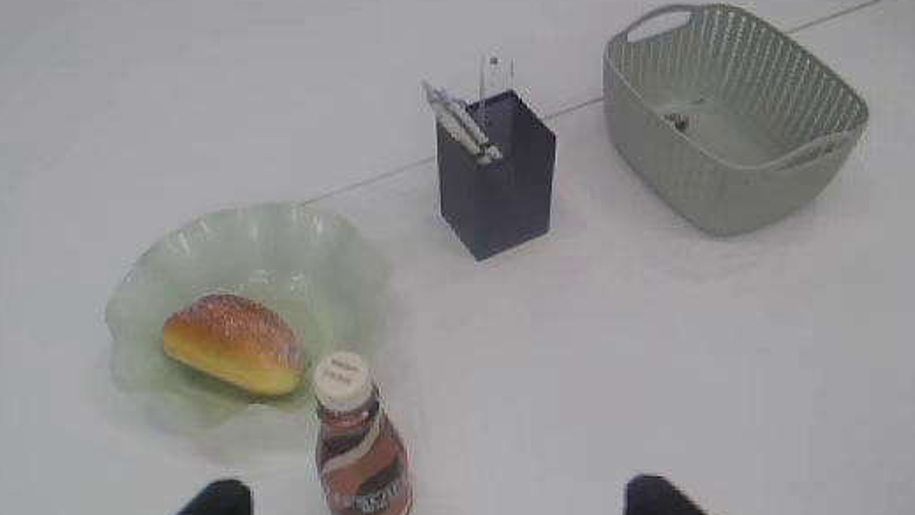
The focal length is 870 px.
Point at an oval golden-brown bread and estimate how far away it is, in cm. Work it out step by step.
Location: (228, 335)
Edge pixels: (176, 314), (302, 368)
Span in pixels = √((302 − 176)² + (368 − 314)²) = 137 px
True span ≈ 10.3 cm
Depth = focal length × true span / span in pixels = 870 × 10.3 / 137 = 65.4 cm
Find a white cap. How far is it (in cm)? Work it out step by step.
Location: (341, 380)
Edge pixels: (343, 351), (343, 411)
Span in pixels = 411 − 351 = 60 px
True span ≈ 3.4 cm
Depth = focal length × true span / span in pixels = 870 × 3.4 / 60 = 49.3 cm
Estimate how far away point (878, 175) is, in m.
0.770
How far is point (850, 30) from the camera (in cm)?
90.1
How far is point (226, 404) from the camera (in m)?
0.634
